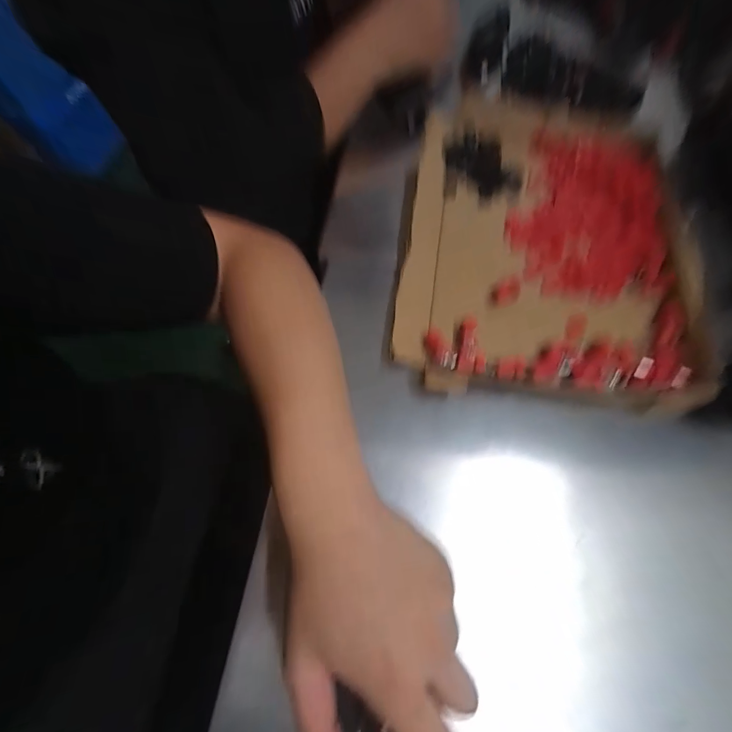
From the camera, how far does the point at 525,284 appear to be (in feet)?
1.097

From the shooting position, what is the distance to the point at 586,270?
340 millimetres

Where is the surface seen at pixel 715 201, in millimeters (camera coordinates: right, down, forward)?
(377, -178, 374)

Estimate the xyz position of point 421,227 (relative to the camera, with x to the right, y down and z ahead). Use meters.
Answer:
(0.057, -0.144, 0.352)

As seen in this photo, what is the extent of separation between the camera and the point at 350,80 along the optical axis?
0.406 meters

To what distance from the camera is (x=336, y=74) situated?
15.32 inches

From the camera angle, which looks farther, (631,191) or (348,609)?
(631,191)

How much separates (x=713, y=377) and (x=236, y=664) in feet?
1.328

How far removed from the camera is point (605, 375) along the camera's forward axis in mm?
288

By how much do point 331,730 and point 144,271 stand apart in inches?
17.47

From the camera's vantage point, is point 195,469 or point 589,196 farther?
point 195,469

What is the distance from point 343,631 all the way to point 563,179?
1.509 ft

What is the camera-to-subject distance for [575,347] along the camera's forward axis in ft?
0.971

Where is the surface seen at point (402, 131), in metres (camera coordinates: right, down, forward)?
(0.044, -0.284, 0.414)

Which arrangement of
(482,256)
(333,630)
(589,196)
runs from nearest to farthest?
1. (333,630)
2. (482,256)
3. (589,196)

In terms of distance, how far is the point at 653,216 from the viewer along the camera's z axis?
0.352 meters

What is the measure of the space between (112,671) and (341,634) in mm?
484

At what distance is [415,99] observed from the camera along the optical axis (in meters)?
0.397

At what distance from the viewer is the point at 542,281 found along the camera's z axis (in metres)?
0.336

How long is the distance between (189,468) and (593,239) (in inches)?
25.09

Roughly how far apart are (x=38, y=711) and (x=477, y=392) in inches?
24.54

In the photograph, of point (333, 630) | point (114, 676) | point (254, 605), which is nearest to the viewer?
point (333, 630)

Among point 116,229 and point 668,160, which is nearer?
point 116,229
